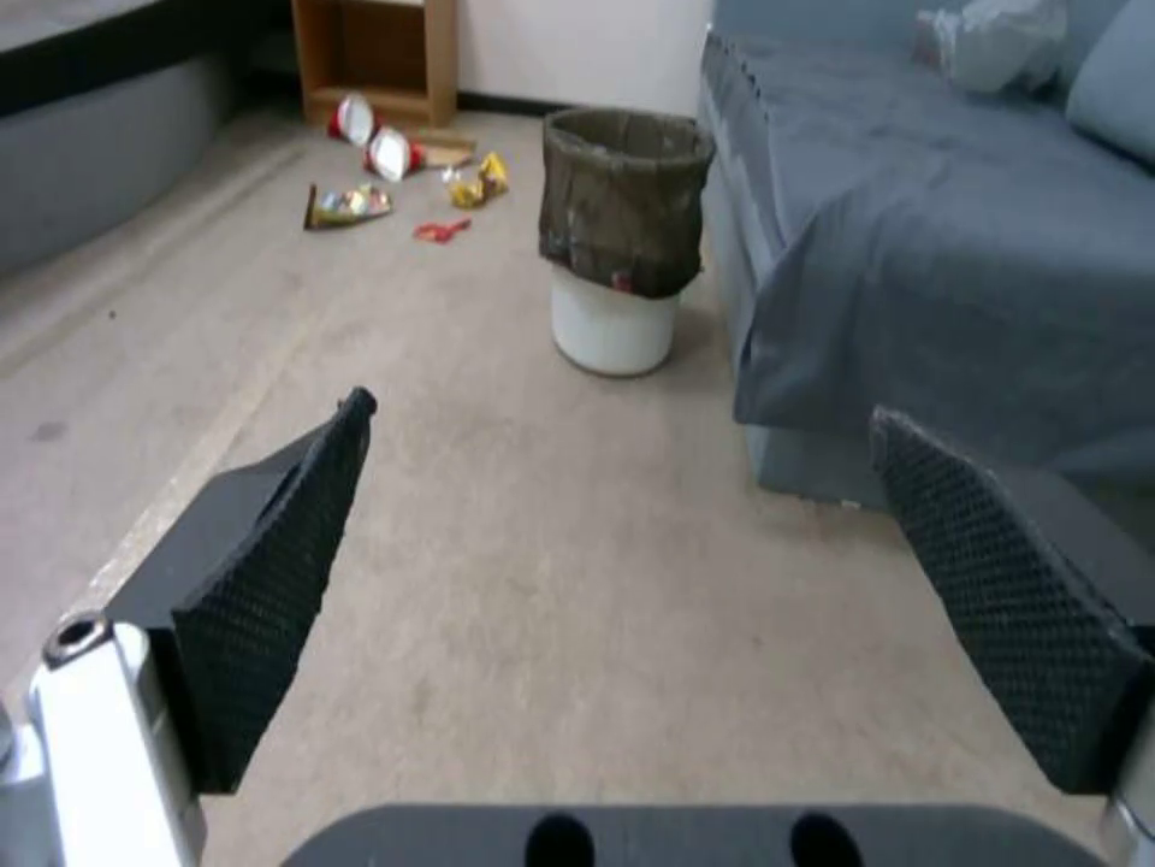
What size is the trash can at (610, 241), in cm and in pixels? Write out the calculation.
Actual size ≈ 23.5 cm
Edge pixels: (539, 234), (699, 251)
Size in the image = √((699 − 539)² + (251 − 234)²) = 161 px
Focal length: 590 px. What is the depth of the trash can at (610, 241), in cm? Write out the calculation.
Distance from the camera = focal length × actual size / size in the image = 590 × 23.5 / 161 = 86.1 cm
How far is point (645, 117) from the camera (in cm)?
94.5
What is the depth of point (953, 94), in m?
1.103
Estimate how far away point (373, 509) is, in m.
0.679
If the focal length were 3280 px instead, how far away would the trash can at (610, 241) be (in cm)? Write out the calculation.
Distance from the camera = focal length × actual size / size in the image = 3280 × 23.5 / 161 = 478.8 cm
